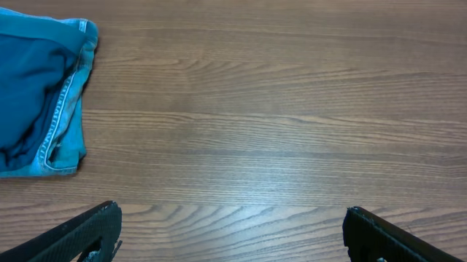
whats the distance to the blue cloth at (47, 44) from the gripper fingers
Tell me briefly.
=> Around 0.413 m to the blue cloth at (47, 44).
